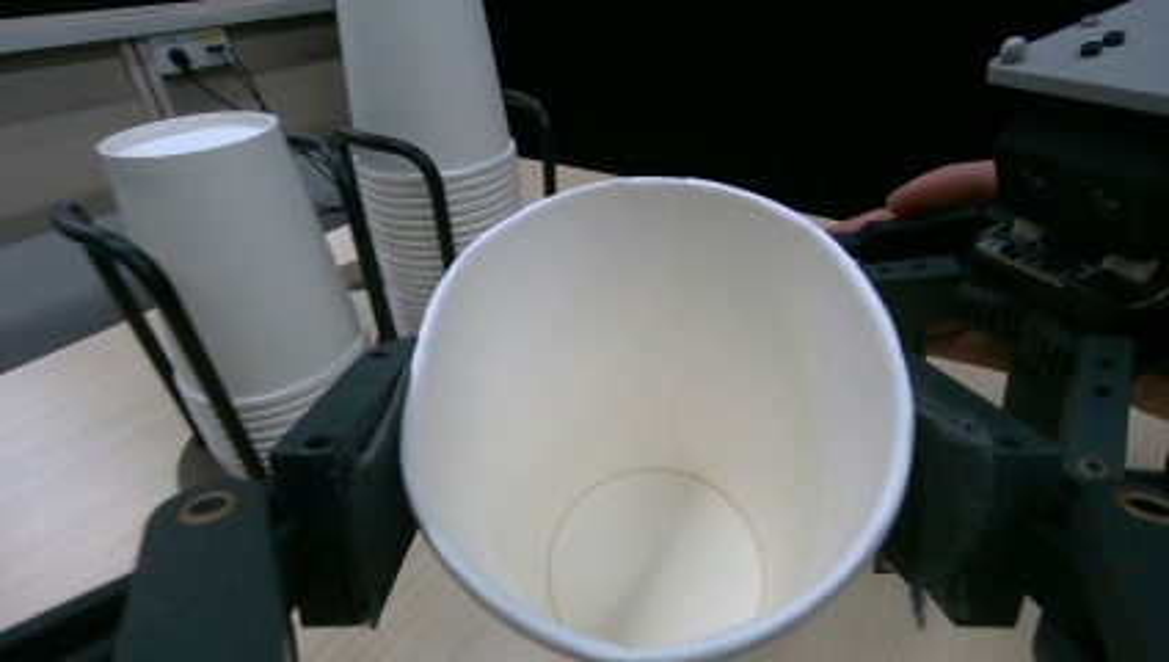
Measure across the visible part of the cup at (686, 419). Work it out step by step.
Real size: about 6.4 cm
Opposite edges: (403, 419), (911, 419)
Apparent size = 911 - 403 = 508 px
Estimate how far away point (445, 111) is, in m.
0.24
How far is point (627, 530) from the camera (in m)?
0.15
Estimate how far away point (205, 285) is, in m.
0.20
